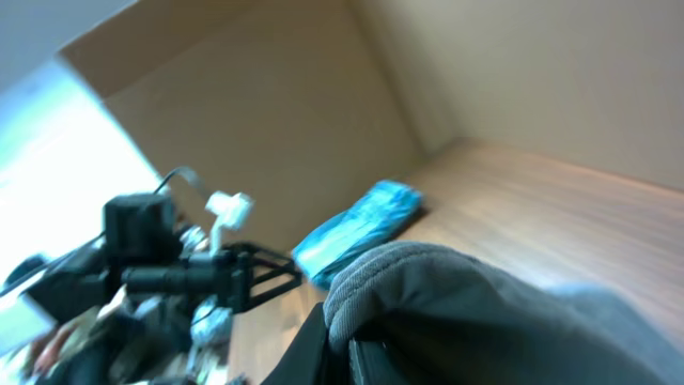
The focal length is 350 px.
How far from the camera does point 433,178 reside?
88.9cm

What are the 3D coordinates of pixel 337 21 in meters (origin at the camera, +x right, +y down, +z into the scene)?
(-0.005, -0.453, 0.926)

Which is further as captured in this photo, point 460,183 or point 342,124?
point 342,124

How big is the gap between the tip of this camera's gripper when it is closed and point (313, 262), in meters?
0.707

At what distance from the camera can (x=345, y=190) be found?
1.040 metres

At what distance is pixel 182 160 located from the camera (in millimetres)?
912

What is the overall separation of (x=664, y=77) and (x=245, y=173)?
849 millimetres

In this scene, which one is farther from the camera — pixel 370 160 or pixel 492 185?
pixel 370 160

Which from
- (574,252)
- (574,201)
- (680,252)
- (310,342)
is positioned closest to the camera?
(310,342)

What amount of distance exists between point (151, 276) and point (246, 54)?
669mm

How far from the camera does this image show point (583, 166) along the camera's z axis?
61.2 centimetres

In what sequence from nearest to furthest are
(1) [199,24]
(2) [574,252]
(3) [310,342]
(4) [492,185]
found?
(3) [310,342]
(2) [574,252]
(4) [492,185]
(1) [199,24]

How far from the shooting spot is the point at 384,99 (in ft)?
3.296

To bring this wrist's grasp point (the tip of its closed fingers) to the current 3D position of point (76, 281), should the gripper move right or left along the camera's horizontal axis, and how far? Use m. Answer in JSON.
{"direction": "left", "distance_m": 0.280}

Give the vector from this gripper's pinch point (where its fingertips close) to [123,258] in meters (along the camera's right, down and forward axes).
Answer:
(-0.245, 0.041, 0.297)

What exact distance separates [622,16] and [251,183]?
827 millimetres

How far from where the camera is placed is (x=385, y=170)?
105.4cm

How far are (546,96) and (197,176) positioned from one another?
819mm

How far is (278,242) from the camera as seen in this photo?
1025 mm

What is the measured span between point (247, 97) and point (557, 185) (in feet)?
2.418

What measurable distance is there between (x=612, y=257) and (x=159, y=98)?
963 mm

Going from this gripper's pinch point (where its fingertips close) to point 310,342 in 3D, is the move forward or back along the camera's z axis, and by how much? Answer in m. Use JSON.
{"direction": "back", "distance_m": 0.027}

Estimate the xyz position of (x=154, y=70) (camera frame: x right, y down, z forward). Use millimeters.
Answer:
(-454, -298, 848)

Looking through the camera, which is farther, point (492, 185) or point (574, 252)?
point (492, 185)

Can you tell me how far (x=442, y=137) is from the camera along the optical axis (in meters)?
1.028

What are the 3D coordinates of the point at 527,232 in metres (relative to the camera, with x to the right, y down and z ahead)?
(0.309, 0.068, 0.565)

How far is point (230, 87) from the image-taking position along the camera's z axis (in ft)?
2.943
